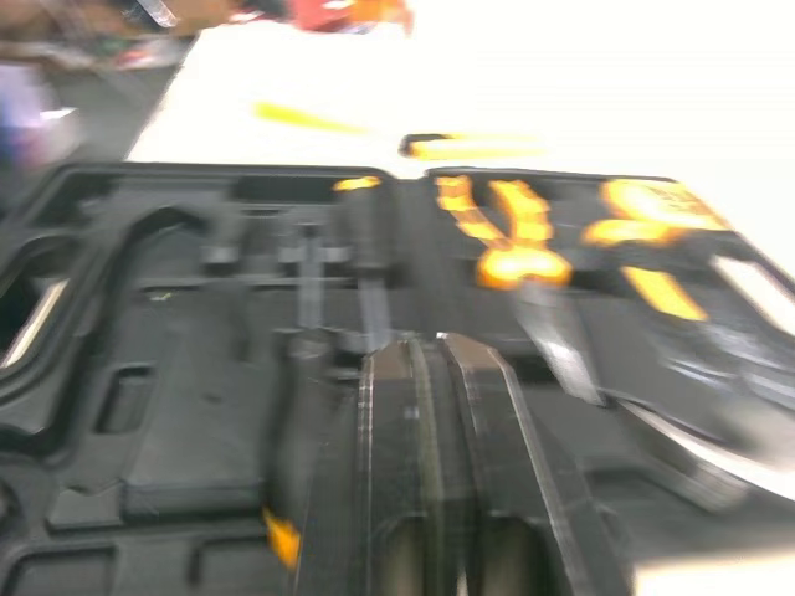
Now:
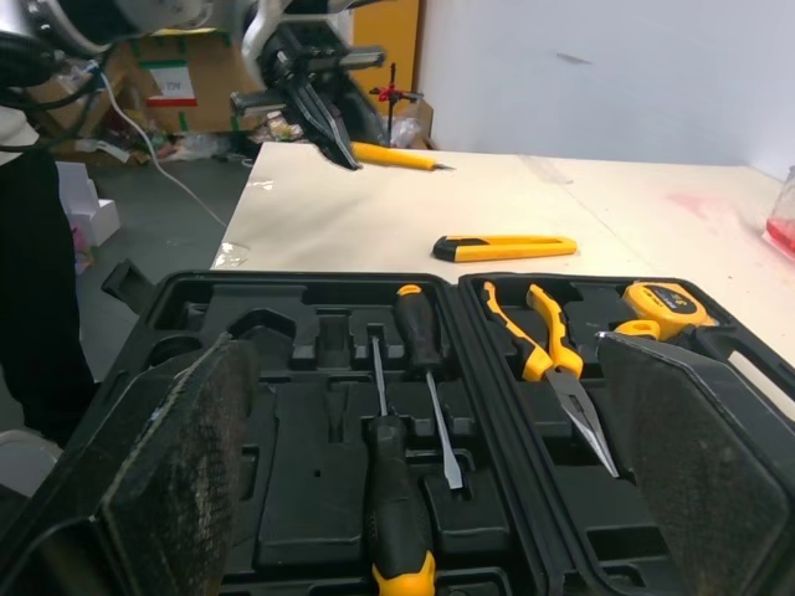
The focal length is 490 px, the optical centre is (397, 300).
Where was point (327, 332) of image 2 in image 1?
[255, 233]
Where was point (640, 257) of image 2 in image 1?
[630, 159]
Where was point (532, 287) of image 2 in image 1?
[501, 183]
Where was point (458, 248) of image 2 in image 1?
[428, 144]
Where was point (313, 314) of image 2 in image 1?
[236, 213]
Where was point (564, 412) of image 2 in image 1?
[529, 325]
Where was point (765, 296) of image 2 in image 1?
[766, 202]
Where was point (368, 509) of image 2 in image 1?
[273, 443]
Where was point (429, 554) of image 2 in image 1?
hidden
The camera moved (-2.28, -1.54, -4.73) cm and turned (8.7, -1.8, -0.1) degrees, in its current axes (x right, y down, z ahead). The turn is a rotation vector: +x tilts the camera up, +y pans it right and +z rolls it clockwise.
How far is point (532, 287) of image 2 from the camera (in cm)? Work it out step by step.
Match in image 1: (501, 183)
Lens distortion: small
With the camera's turn undone = (501, 183) rotated by (-8.7, 1.8, 0.1) degrees = (515, 259)
Shift in y = 259 - 287 = -28 px
Pixels from centre = 259 - 300 = -41 px
Depth = (focal length * move down - pixels from centre * move ahead) / shift = (490 * (-1.54) - (-41) * (-4.73)) / (-28) = (-754.6 - 193.93) / (-28) = -948.53 / (-28) = 33.9 cm
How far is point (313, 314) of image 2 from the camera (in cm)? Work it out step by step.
Match in image 1: (236, 213)
Lens distortion: small
With the camera's turn undone = (236, 213) rotated by (-8.7, 1.8, 0.1) degrees = (255, 289)
Shift in x = 255 - 313 = -58 px
Pixels from centre = 255 - 397 = -142 px
Depth = (focal length * move right - pixels from centre * move ahead) / shift = (490 * (-2.28) - (-142) * (-4.73)) / (-58) = (-1117.2 - 671.66) / (-58) = -1788.86 / (-58) = 30.8 cm
